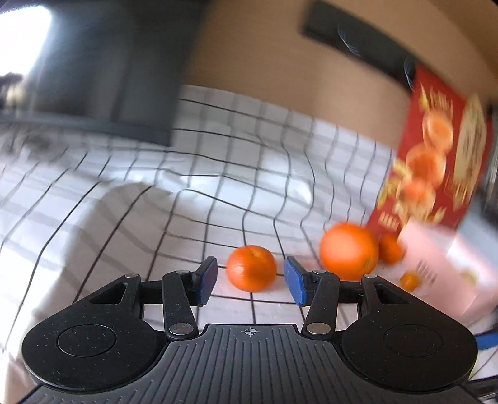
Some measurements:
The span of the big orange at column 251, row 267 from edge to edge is 47 mm.
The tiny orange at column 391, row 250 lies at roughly 310 mm from the camera.
